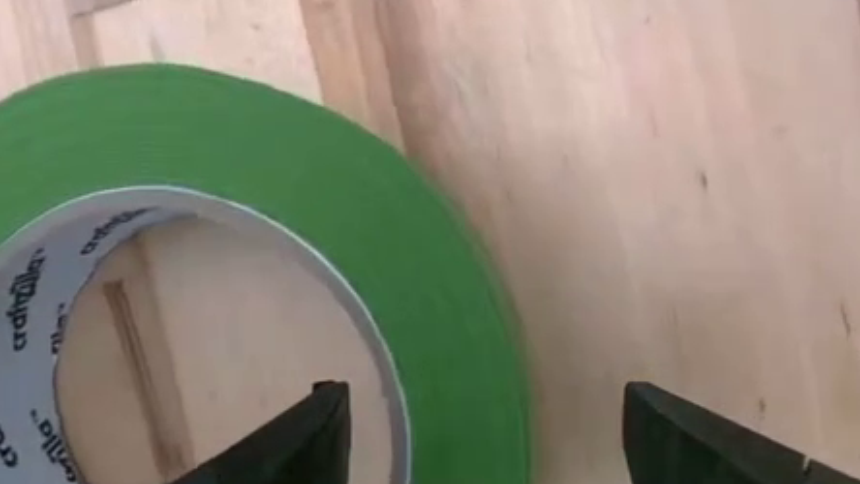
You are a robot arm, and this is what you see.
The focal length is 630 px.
The green tape roll at (x=122, y=148) is positioned to the gripper's left.
The gripper, to aim squarely at the green tape roll at (x=122, y=148), must move in the image up.
In this image, the depth of the green tape roll at (x=122, y=148) is roughly 98 mm.
